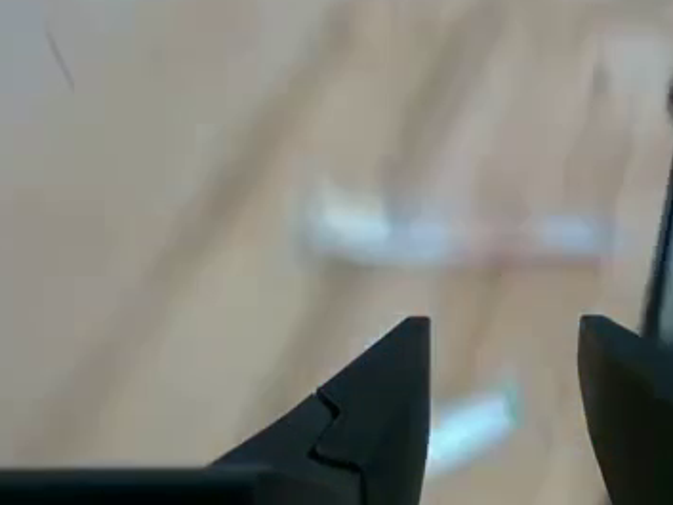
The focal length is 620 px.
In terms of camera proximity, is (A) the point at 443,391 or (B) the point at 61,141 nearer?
(B) the point at 61,141

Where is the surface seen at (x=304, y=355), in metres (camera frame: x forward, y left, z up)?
(0.218, 0.010, -0.035)

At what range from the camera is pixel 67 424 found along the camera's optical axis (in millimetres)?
177

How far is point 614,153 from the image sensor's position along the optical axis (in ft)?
1.178

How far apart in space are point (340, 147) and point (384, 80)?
4.3 cm

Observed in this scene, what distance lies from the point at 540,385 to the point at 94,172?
0.204m

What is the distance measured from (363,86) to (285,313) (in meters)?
0.102

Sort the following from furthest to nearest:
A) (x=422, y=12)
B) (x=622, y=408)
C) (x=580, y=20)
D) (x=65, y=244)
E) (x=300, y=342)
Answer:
(x=580, y=20) > (x=422, y=12) > (x=300, y=342) > (x=65, y=244) > (x=622, y=408)

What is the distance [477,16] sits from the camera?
30.9 centimetres

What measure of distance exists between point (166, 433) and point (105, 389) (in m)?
0.021

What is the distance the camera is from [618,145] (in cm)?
36.4

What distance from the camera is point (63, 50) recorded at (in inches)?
7.72

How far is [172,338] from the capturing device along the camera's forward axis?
0.644ft

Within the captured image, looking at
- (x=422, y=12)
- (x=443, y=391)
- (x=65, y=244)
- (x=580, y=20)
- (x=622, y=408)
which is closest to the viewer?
(x=622, y=408)

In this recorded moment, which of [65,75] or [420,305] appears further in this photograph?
[420,305]

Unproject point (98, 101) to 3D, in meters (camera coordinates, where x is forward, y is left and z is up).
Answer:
(0.198, 0.070, 0.046)

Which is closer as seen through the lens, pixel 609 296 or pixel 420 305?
pixel 420 305

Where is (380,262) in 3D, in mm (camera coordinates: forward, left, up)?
(244, -18, -4)

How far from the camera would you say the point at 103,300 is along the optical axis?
0.188 m

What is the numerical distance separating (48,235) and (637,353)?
159 mm

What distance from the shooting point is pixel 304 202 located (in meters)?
0.230

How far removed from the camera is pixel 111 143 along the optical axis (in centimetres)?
19.8

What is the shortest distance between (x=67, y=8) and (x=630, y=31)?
1.190ft
